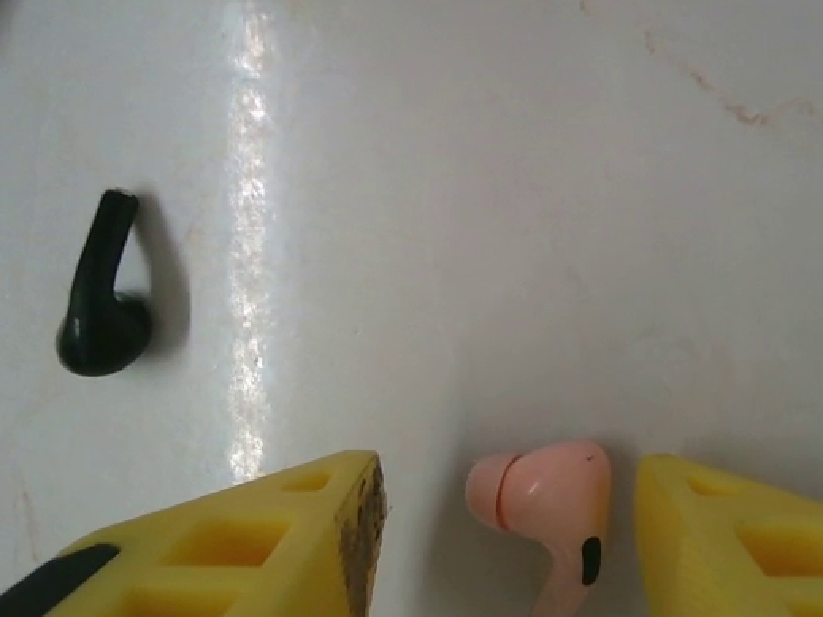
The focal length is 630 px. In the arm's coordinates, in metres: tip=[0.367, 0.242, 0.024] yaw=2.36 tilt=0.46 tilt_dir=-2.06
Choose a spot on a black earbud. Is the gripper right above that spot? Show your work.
Black earbud: pixel (107, 325)
Spot straight below the gripper: (508, 481)
Gap right in the image ≈ -0.071 m
Gap up in the image ≈ 0.021 m
Image right, in the arm's axes = (cos(yaw), sin(yaw)) = (cos(2.36), sin(2.36)) = (-0.710, 0.704)
Image up, in the arm's axes = (-sin(yaw), cos(yaw)) = (-0.704, -0.710)
Move = gap right · image right + gap up · image up = -0.071 · (-0.710, 0.704) + 0.021 · (-0.704, -0.710) = (0.036, -0.065) m
Goal = tip + move = (0.367, 0.242) + (0.036, -0.065) = (0.403, 0.177) m
Distance to move = √(0.036² + (-0.065)²) = 0.074 m
Lined up (within 0.02 m)? 0.074 ≥ 0.02, so no
